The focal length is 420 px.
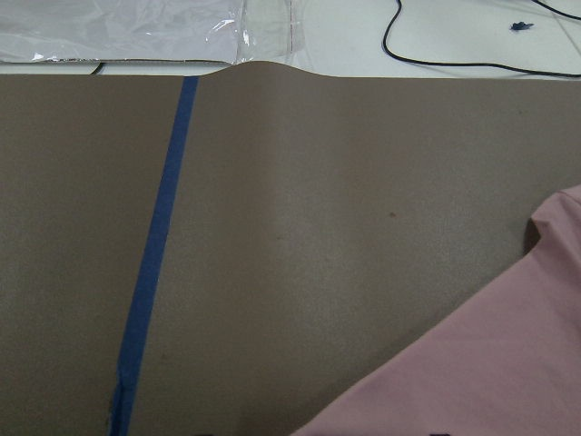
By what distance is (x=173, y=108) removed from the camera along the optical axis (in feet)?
0.890

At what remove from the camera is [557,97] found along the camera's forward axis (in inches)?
11.12

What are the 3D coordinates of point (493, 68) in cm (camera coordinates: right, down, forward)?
(23.0, -17.3, 47.9)

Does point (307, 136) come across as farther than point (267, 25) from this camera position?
No

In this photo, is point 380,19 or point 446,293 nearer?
point 446,293

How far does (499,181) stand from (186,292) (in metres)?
0.181

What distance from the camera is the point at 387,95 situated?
11.07 inches

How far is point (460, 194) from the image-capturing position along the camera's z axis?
23.3 cm

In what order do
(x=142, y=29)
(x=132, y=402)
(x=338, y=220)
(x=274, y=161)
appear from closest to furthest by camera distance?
1. (x=132, y=402)
2. (x=338, y=220)
3. (x=274, y=161)
4. (x=142, y=29)

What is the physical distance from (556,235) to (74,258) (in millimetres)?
242

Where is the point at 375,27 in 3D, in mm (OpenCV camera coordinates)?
(105, -239, 523)

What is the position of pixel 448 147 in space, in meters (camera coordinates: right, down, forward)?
(0.095, -0.044, 0.254)

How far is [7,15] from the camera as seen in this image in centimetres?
52.3

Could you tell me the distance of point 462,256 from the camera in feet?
0.689

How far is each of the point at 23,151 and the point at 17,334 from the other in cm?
11.8

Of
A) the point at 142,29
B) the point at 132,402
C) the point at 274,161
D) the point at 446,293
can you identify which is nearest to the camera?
the point at 132,402

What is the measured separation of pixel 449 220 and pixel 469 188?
0.089 feet

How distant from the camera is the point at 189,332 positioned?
0.185 m

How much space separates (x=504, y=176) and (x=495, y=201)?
21mm

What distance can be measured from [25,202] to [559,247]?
27.9 cm

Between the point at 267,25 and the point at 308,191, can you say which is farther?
the point at 267,25

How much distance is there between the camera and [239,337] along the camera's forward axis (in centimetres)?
18.4

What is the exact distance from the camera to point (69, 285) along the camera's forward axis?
198mm
